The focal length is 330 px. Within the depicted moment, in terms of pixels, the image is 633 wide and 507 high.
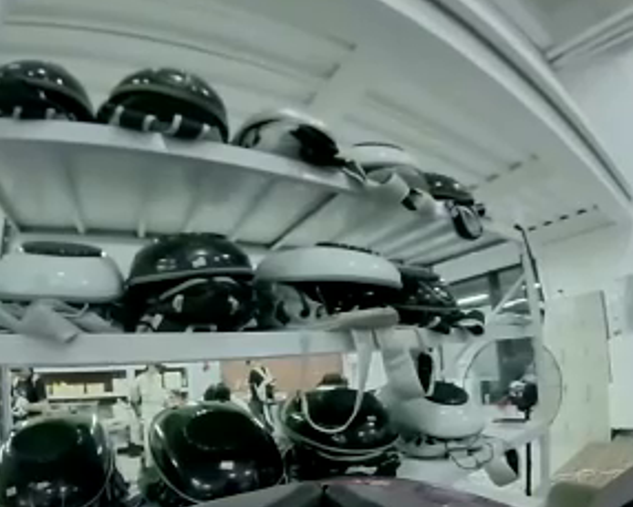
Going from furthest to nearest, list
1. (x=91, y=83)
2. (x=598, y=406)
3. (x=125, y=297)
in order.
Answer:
1. (x=598, y=406)
2. (x=91, y=83)
3. (x=125, y=297)

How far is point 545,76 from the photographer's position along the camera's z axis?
1819 millimetres

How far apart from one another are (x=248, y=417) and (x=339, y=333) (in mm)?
326

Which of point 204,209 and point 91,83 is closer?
point 204,209

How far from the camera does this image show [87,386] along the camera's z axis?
4.149 m

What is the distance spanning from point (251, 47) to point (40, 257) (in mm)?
1530

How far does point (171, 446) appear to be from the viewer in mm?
665

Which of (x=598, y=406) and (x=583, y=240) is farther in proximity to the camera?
(x=583, y=240)

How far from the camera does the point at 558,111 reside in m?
2.092

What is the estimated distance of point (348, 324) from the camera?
73.6 centimetres

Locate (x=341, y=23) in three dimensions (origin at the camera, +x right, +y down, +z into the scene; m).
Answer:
(0.100, -0.936, 1.266)

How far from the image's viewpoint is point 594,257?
3.485m

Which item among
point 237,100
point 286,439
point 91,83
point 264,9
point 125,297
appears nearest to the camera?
point 125,297

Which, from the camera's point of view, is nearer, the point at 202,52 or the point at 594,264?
the point at 202,52

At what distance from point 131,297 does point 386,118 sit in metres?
2.064

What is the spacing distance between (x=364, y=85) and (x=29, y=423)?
1.980 metres

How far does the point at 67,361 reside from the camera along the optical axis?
469 millimetres

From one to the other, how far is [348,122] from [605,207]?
113.88 inches

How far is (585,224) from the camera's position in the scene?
3.603 meters

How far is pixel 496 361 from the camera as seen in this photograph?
454.7 centimetres

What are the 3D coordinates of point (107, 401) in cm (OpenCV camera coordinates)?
(-312.8, 208.3, 413.3)

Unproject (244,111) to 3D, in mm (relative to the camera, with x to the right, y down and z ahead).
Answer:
(-441, -894, 2055)

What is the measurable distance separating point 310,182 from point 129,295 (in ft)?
1.669
